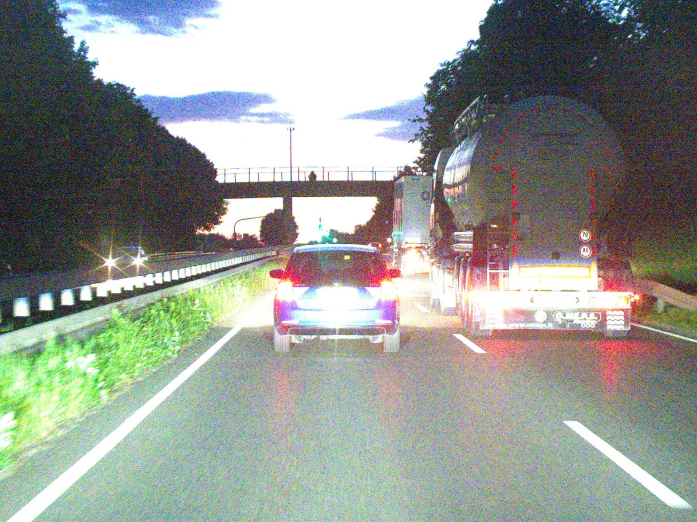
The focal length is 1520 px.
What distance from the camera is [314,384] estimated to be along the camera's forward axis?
625 inches

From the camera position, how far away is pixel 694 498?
906cm

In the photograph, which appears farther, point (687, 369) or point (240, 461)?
point (687, 369)

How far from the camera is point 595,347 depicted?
22.2 m

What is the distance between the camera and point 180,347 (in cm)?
1935

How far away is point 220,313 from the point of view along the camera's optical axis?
80.6 ft

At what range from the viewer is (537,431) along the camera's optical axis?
1214 centimetres

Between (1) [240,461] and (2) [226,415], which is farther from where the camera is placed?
(2) [226,415]

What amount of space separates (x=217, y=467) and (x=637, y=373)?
8.50m

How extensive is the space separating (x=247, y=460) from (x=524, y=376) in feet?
22.7

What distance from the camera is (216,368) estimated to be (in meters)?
17.8

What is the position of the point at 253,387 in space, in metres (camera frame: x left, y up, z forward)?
(0.97, -1.29, 15.48)

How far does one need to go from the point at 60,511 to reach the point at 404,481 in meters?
2.23

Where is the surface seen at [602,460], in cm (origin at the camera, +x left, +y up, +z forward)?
(-176, -138, 1056)

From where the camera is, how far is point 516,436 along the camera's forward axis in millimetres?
11847

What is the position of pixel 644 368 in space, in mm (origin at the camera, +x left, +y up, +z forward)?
(-3534, -1279, 18139)

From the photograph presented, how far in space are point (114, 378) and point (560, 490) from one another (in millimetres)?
5826

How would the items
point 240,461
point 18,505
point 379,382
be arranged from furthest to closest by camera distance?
point 379,382, point 240,461, point 18,505

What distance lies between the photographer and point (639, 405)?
14109 mm

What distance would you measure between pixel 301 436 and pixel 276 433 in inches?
12.4

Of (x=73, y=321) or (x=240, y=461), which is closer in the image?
(x=240, y=461)

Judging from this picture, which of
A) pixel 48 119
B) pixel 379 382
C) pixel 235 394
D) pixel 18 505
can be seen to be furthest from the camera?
pixel 48 119

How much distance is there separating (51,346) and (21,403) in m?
3.21
